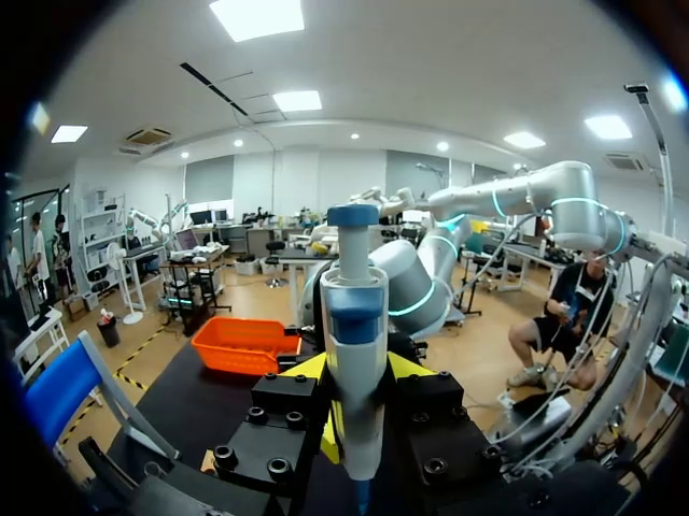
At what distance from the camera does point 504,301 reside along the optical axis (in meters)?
2.817

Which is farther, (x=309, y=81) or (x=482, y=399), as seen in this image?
(x=309, y=81)

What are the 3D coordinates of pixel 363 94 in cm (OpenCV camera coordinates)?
(10.5, -226.5, 232.0)

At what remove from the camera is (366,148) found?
4883mm

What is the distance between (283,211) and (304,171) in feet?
3.379

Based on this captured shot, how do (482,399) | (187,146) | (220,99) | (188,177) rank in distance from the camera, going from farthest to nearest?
(188,177), (187,146), (220,99), (482,399)

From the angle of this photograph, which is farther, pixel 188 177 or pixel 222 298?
pixel 188 177

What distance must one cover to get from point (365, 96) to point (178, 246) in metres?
3.099

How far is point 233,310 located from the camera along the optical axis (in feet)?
7.801

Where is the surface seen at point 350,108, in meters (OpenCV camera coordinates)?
(-0.072, -2.410, 2.804)

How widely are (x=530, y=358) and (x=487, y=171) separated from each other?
223.52 inches

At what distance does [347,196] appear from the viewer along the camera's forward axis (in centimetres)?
510.6

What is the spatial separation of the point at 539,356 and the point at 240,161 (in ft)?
21.669

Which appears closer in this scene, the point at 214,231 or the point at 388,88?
the point at 388,88

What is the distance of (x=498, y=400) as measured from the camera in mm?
1141

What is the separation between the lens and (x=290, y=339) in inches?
24.31

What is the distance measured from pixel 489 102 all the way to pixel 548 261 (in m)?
2.157

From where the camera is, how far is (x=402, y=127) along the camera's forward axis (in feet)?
10.822

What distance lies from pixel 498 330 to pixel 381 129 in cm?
359.4

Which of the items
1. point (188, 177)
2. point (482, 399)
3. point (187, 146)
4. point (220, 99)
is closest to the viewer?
point (482, 399)

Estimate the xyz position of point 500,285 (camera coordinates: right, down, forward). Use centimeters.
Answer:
(250.2, 28.6, 338.5)

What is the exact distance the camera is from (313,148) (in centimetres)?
463.4

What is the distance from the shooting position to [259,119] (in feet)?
9.634
